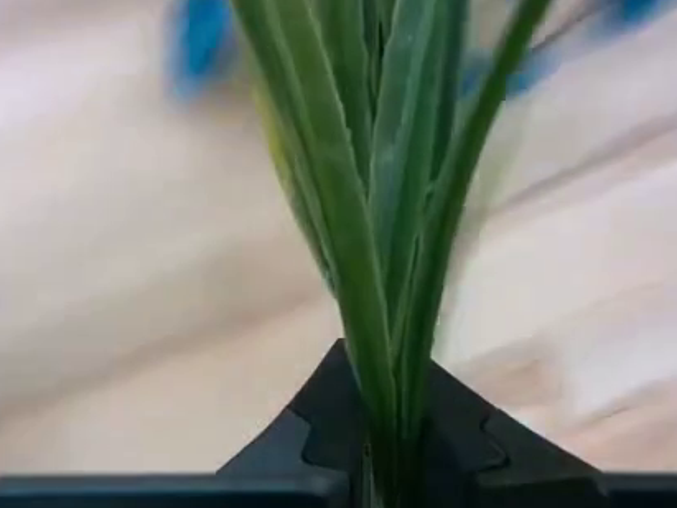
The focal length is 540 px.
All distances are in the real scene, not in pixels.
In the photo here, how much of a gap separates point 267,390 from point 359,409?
0.170m

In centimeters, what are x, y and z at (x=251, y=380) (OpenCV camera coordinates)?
(-3.9, 5.6, 23.5)

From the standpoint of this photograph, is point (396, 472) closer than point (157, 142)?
Yes

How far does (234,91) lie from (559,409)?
221mm

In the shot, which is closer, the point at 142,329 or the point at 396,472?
the point at 396,472

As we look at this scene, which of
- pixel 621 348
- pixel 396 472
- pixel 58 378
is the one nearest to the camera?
pixel 396 472

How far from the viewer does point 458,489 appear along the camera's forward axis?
0.060 metres

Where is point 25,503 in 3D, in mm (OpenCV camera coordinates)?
(-21, 16, 34)

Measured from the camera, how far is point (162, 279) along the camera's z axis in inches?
9.08

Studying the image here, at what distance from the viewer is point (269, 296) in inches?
9.45

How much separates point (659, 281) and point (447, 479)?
0.894 ft

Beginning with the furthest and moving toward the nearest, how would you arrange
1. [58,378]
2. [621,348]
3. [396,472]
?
[621,348], [58,378], [396,472]

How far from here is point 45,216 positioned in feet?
0.728

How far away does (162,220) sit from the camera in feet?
0.762

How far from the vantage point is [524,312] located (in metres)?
0.267

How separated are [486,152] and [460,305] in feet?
0.254

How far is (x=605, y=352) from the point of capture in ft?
0.903

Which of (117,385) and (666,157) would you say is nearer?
(117,385)

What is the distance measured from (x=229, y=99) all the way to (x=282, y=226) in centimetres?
6.2

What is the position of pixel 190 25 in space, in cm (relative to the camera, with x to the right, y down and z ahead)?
(-6.6, -10.2, 23.9)

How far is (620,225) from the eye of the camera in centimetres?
28.2

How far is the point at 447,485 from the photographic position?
0.063 meters

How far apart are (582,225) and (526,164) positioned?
0.143ft
